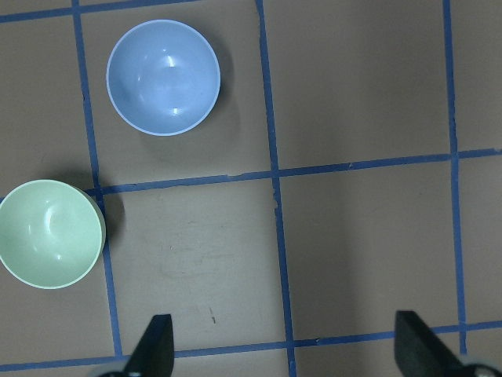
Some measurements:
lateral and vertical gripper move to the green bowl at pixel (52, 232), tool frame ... 28.7 cm to the left, 3.7 cm down
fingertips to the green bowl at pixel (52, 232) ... 43.7 cm
